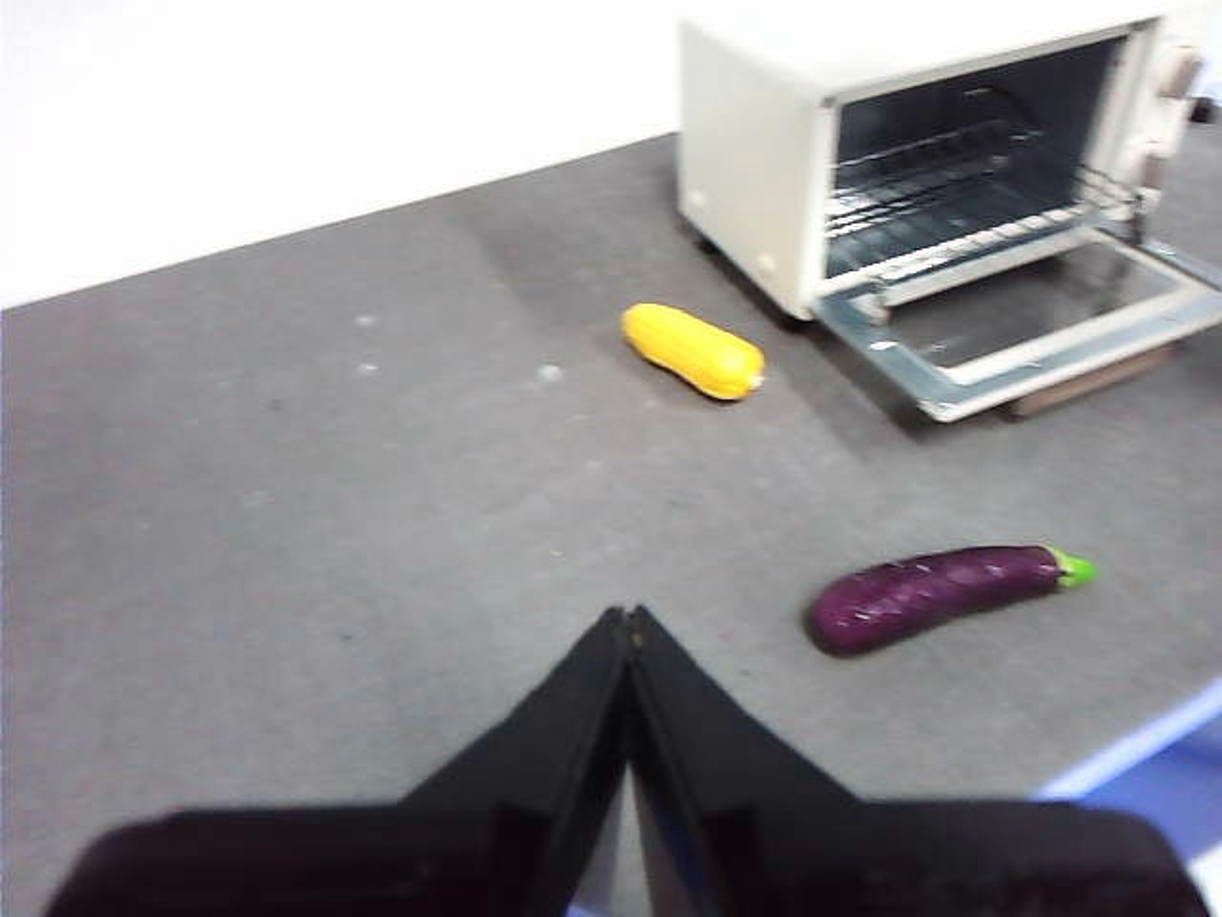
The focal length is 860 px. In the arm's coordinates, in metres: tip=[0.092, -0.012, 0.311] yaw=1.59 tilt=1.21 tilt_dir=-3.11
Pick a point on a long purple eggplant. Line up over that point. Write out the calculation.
Long purple eggplant: pixel (927, 595)
Going straight down, the gripper lands: below the picture
Gap right in the picture: about 0.146 m
Gap up in the picture: about 0.228 m
Picture right, in the arm's axes = (cos(yaw), sin(yaw)) = (cos(1.59), sin(1.59)) = (-0.019, 1.000)
Picture up, in the arm's axes = (-sin(yaw), cos(yaw)) = (-1.000, -0.019)
Move = gap right * picture right + gap up * picture up = 0.146 * (-0.019, 1.000) + 0.228 * (-1.000, -0.019) = (-0.231, 0.142) m
New position = tip + move = (0.092, -0.012) + (-0.231, 0.142) = (-0.139, 0.130) m
Length of the move = sqrt((-0.231)^2 + 0.142^2) = 0.271 m
Lined up before moving (within 0.02 m)? 0.271 >= 0.02, so no
